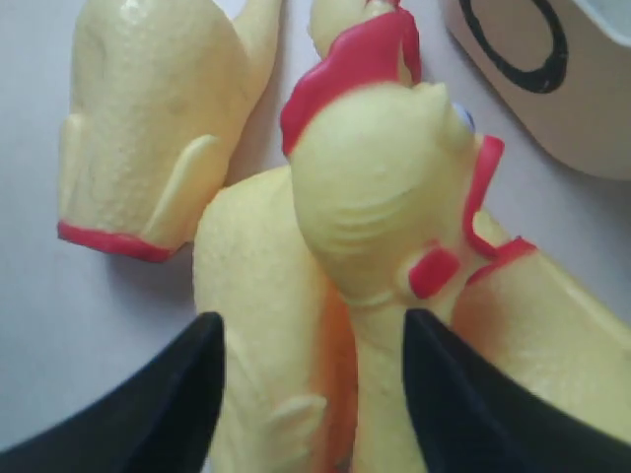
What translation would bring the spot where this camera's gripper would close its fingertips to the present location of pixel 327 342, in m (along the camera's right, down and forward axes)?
(0.005, 0.011, 0.045)

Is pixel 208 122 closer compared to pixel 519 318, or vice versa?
pixel 519 318

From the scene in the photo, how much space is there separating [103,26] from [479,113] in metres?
0.17

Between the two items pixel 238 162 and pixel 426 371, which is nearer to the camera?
pixel 426 371

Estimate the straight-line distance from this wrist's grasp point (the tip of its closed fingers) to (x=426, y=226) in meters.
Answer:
0.04

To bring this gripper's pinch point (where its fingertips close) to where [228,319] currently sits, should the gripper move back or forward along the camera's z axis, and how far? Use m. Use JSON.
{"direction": "forward", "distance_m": 0.038}

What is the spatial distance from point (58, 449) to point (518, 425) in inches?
2.48

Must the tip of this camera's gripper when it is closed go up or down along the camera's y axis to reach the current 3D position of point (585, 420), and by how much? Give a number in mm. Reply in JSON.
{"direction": "down", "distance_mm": 30}

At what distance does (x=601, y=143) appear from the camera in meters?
0.19

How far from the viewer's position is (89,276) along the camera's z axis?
249 mm

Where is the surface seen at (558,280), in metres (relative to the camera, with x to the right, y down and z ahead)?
(0.088, 0.023, 0.176)

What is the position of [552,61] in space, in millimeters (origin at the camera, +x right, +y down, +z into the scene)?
(90, -58, 185)

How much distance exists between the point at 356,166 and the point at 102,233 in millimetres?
126

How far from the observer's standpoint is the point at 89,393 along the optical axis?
0.24 metres

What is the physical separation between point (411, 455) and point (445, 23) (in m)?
0.20

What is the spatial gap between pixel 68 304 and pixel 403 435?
0.602 feet

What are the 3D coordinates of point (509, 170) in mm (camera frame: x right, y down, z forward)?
(95, -22, 237)

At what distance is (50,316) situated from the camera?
246 mm

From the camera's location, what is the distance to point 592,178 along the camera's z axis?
0.23 meters

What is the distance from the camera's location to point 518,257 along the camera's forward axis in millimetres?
177

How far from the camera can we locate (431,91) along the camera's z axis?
121mm

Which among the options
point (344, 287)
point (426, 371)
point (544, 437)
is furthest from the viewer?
point (344, 287)

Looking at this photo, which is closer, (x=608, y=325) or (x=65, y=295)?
(x=608, y=325)

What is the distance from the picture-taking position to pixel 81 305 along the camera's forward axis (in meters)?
0.25

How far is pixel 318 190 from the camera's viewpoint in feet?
0.40

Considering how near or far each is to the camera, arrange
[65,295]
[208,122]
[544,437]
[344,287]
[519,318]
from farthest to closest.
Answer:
[65,295]
[208,122]
[519,318]
[344,287]
[544,437]

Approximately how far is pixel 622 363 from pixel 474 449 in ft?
0.37
